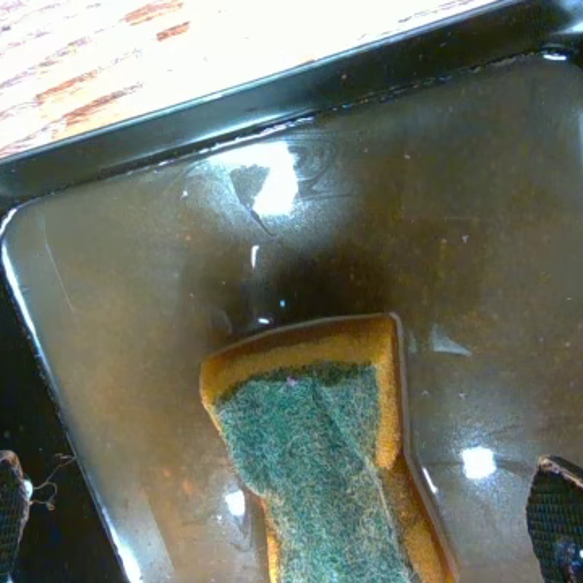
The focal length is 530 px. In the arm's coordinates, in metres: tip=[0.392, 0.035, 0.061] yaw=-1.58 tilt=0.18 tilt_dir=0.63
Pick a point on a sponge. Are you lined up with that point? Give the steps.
Sponge: at (302, 386)
Spot straight below the gripper: (289, 395)
Error right in the picture: about 0.003 m
Error up in the picture: about 0.003 m
Picture right, in the arm's axes = (cos(yaw), sin(yaw)) = (cos(-1.58), sin(-1.58)) = (-0.009, -1.000)
Picture up, in the arm's axes = (-sin(yaw), cos(yaw)) = (1.000, -0.009)
Move = error right * picture right + error up * picture up = 0.003 * (-0.009, -1.000) + 0.003 * (1.000, -0.009) = (0.003, -0.003) m
Goal = tip + move = (0.392, 0.035) + (0.003, -0.003) = (0.395, 0.032) m
Length of the move = sqrt(0.003^2 + (-0.003)^2) = 0.004 m
Lined up (within 0.02 m)? 0.004 < 0.02, so yes
